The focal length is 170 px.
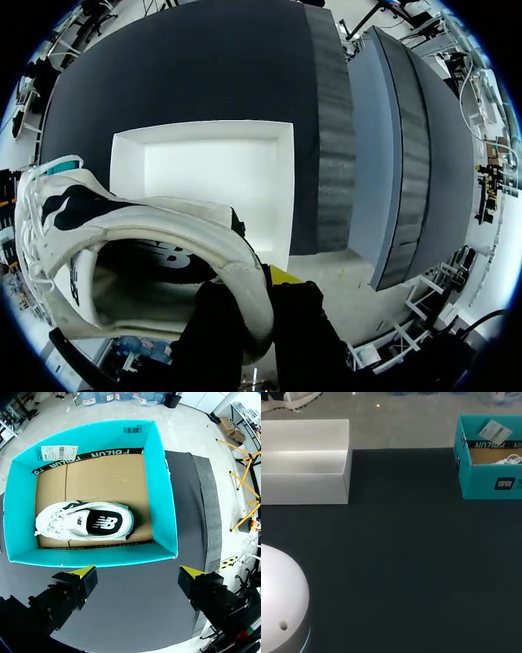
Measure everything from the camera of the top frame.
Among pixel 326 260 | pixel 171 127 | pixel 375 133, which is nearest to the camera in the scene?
pixel 171 127

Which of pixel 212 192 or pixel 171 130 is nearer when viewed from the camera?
pixel 171 130

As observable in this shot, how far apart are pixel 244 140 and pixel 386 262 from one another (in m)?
0.70

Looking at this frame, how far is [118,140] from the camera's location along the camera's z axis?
26.9 centimetres

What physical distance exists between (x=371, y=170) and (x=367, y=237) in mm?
306

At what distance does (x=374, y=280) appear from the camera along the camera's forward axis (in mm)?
581

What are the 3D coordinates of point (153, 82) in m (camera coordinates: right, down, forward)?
(-0.326, -0.360, 0.360)

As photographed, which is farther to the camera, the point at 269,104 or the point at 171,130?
the point at 269,104

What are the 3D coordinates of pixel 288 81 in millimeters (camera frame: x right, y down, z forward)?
(81, -332, 393)

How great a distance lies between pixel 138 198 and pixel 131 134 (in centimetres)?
17.6

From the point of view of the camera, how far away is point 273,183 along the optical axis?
1.416 feet

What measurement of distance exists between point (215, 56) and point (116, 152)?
382mm

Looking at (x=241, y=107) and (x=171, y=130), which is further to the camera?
(x=241, y=107)

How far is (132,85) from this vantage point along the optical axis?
35.1 centimetres

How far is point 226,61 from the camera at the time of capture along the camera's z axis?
0.37 metres

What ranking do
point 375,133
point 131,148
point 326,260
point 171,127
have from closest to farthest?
point 171,127 < point 131,148 < point 375,133 < point 326,260

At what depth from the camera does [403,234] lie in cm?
51.3

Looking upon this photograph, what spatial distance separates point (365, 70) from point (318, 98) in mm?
525

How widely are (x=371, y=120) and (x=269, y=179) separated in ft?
1.90

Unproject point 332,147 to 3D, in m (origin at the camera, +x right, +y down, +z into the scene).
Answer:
(0.202, -0.146, 0.431)

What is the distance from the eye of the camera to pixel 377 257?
1.919 ft

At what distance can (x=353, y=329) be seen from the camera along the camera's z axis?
159.6cm

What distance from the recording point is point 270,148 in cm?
41.9
